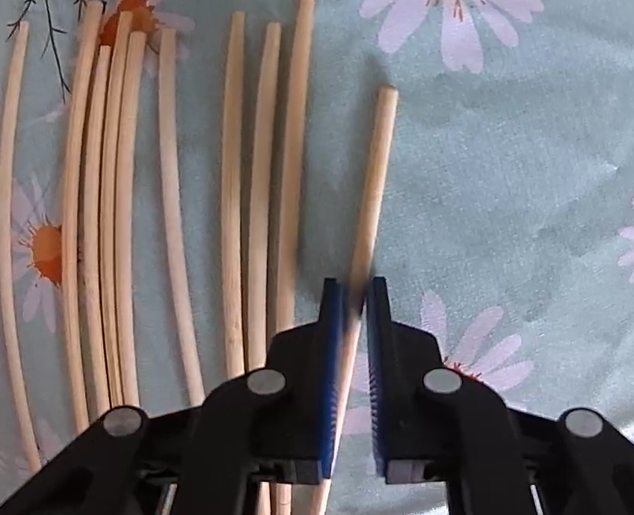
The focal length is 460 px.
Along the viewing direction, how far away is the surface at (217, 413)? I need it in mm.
75 mm.
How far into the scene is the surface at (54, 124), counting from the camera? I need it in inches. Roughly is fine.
5 in.
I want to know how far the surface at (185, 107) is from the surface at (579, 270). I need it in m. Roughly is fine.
0.13 m.
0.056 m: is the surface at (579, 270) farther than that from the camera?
Yes.
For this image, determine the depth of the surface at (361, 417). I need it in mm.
140 mm.
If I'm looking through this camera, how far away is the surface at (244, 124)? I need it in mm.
122 mm.
